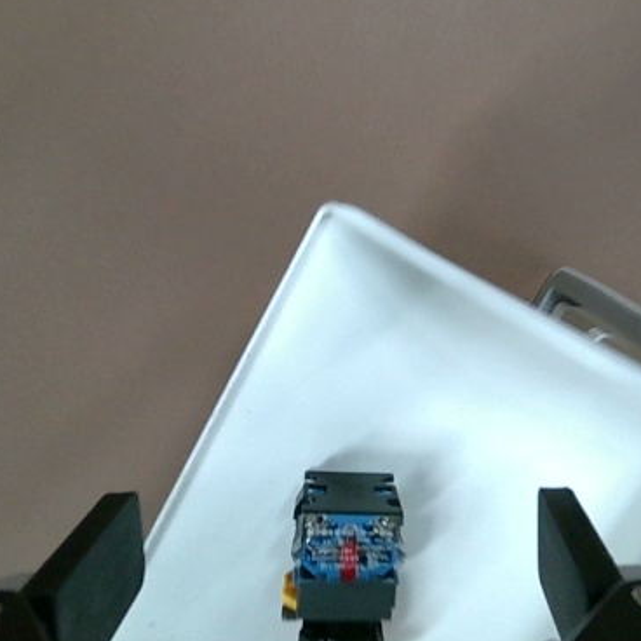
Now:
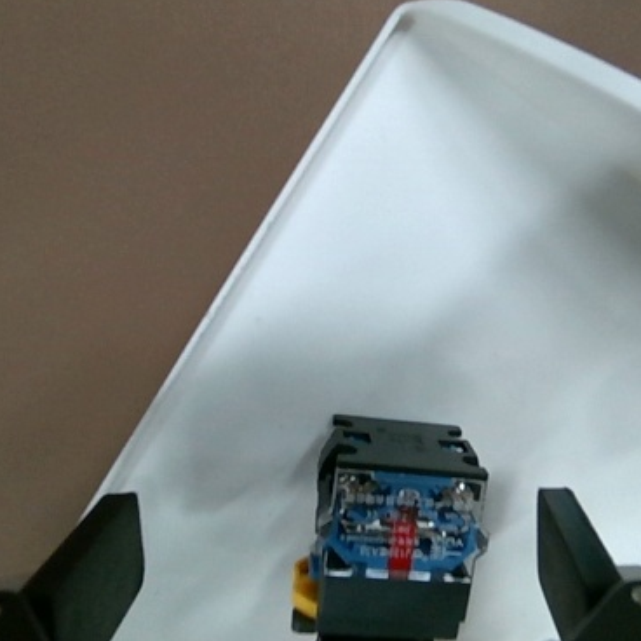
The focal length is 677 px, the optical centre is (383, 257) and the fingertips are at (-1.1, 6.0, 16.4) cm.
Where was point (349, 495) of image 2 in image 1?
[311, 530]
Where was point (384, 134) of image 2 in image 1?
[323, 287]
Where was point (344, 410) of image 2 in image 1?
[312, 467]
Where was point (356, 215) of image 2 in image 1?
[309, 339]
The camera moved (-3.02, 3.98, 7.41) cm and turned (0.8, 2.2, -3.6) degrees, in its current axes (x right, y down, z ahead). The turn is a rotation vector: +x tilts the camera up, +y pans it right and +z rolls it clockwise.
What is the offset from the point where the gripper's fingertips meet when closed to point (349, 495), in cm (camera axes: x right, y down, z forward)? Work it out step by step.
In image 1: (311, 530)
Lens distortion: small
Without the rotation = (311, 530) rotated by (-0.8, -2.2, 3.6) degrees = (267, 537)
Shift in x = 267 - 349 = -82 px
Pixels from centre = 267 - 383 = -116 px
Depth = (focal length · move right - pixels from centre · move ahead) / shift = (677 · (-3.02) - (-116) · 7.41) / (-82) = (-2044.54 - (-859.56)) / (-82) = -1184.98 / (-82) = 14.5 cm
Right of the camera = (x - centre x) · depth / focal length = (349 - 383) · 14.5 / 677 = -0.7 cm
Down from the camera = (y - centre y) · depth / focal length = (495 - 257) · 14.5 / 677 = 5.1 cm
From the fingertips = (right, down, depth) - fingertips = (-0.7, 5.1, 14.5) - (-1.1, 6.0, 16.4) = (0.4, -0.9, -1.9) cm
Would closing now pinch that exact spot? maybe
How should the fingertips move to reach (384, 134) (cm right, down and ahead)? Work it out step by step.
In image 1: (323, 287)
Lens distortion: small
Without the rotation = (323, 287) rotated by (-0.8, -2.2, 3.6) degrees = (295, 292)
Shift in y = 292 - 134 = 158 px
Pixels from centre = 292 - 257 = 35 px
Depth = (focal length · move down - pixels from centre · move ahead) / shift = (677 · 3.98 - 35 · 7.41) / 158 = (2694.46 - 259.35) / 158 = 2435.11 / 158 = 15.4 cm
Right of the camera = (x - centre x) · depth / focal length = (384 - 383) · 15.4 / 677 = 0.0 cm
Down from the camera = (y - centre y) · depth / focal length = (134 - 257) · 15.4 / 677 = -2.8 cm
From the fingertips = (right, down, depth) - fingertips = (0.0, -2.8, 15.4) - (-1.1, 6.0, 16.4) = (1.1, -8.8, -1.0) cm
Would closing now pinch that exact spot? no
